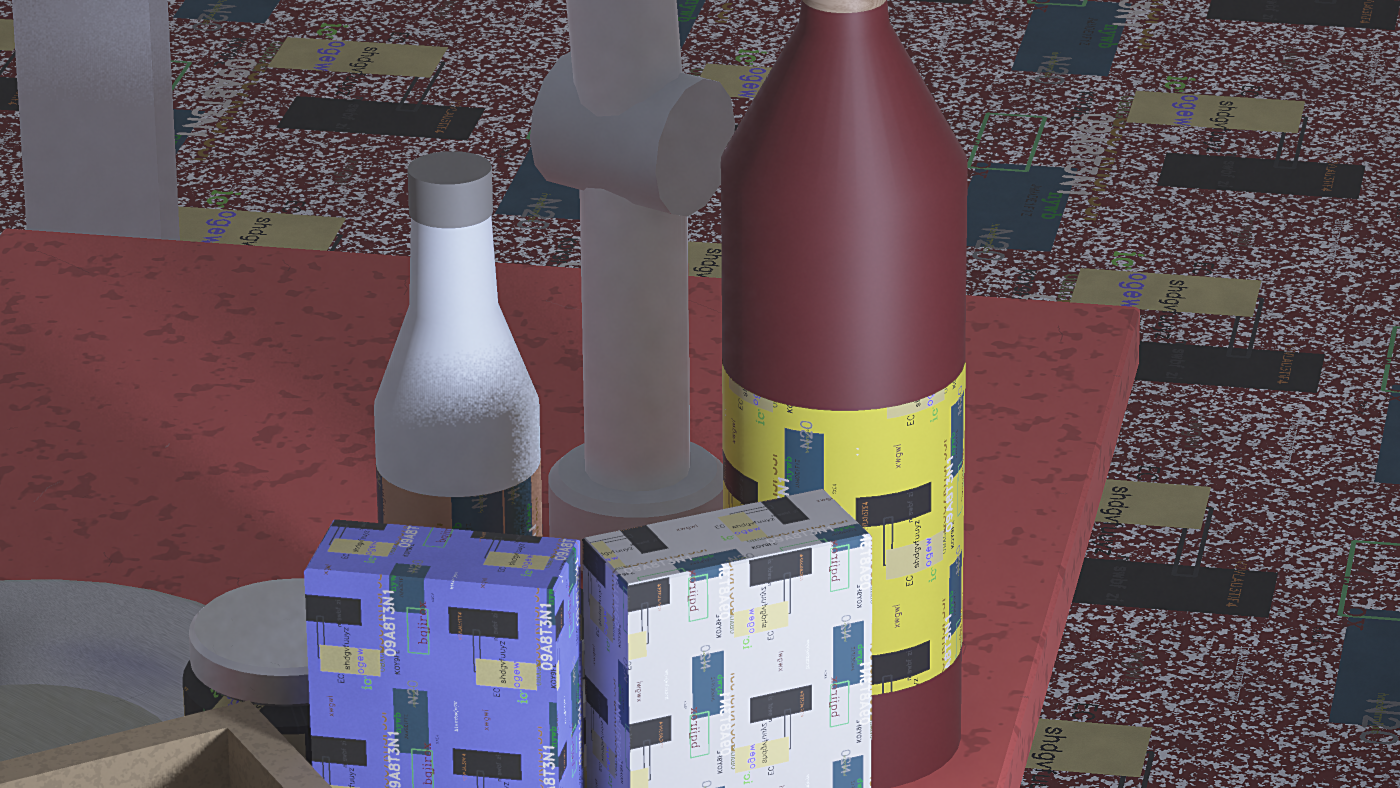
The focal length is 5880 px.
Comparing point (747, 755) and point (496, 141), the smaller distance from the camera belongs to point (747, 755).
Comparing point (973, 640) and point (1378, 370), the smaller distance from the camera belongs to point (973, 640).
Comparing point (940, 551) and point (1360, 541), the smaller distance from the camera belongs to point (940, 551).
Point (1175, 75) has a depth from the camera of 4.35 metres.
